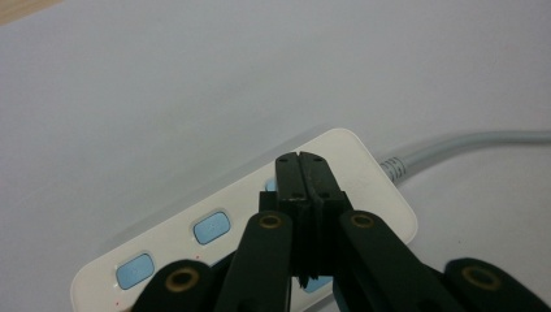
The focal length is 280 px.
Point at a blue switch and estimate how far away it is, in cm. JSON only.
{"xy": [137, 269], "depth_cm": 13.7}
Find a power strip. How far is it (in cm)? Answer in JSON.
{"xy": [198, 235], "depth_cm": 14.2}
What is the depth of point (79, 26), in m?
0.24
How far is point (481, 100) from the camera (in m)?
0.20
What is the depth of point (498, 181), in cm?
17.5
